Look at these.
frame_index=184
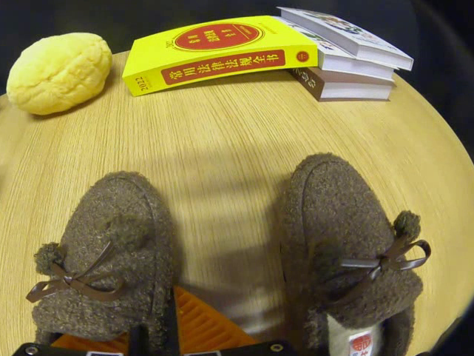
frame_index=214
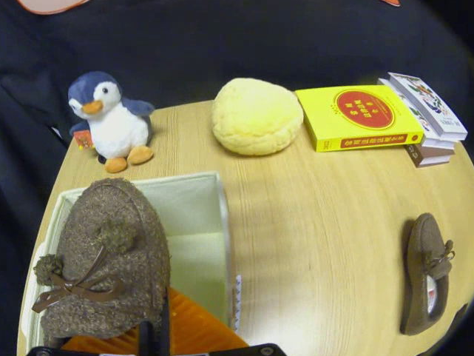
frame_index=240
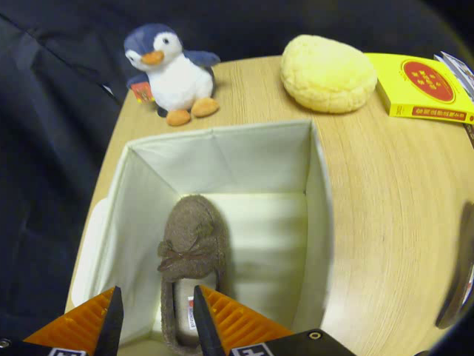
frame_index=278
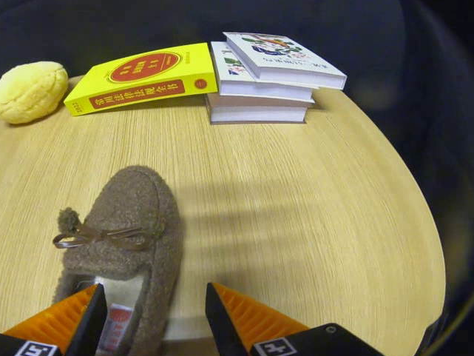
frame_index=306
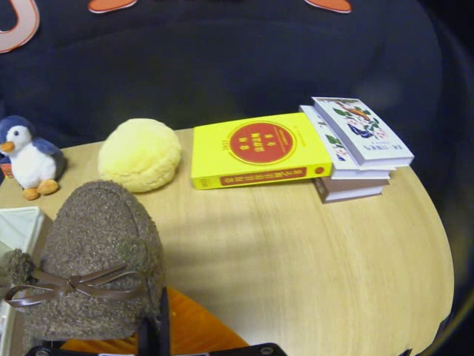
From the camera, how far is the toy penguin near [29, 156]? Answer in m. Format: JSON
{"value_m": 0.39}
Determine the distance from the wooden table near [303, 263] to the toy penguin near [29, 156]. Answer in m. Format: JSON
{"value_m": 0.61}
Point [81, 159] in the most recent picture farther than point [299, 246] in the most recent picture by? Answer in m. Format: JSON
{"value_m": 0.15}
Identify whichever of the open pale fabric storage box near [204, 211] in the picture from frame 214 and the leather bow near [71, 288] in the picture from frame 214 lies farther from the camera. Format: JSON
{"value": "open pale fabric storage box"}
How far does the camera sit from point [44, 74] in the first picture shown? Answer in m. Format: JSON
{"value_m": 0.21}
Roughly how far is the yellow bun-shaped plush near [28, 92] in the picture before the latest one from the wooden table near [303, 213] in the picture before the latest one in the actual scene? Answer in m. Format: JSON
{"value_m": 0.48}
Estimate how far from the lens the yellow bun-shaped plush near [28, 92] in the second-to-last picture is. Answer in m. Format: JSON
{"value_m": 0.29}
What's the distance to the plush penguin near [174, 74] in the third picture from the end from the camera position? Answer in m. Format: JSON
{"value_m": 0.38}
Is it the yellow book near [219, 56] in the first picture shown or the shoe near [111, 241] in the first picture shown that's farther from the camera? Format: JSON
{"value": "yellow book"}
